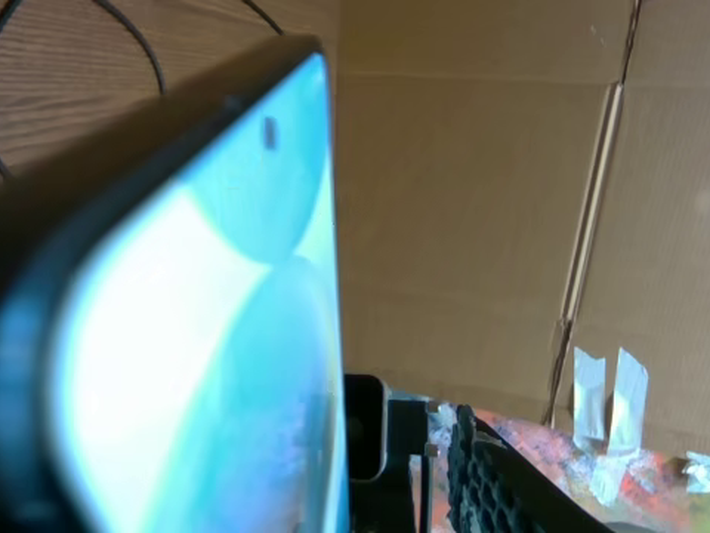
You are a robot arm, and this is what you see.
(1) Is the camera more than 80 inches away from point (385, 310)?
Solution: No.
(2) Is the camera more than 52 inches away from point (630, 378)?
Solution: No.
(3) Is the camera more than 80 inches away from point (342, 113)?
Solution: No.
(4) Is the camera more than 43 inches away from point (481, 162)?
Solution: No.
(5) Is the camera more than 17 inches away from point (660, 73)?
Solution: Yes.
(6) Is the camera more than 20 inches away from point (642, 59)?
Solution: Yes.
(7) Where along the depth axis is point (580, 168), counting from the camera? Give it in inches. Roughly is fine.
Solution: 29
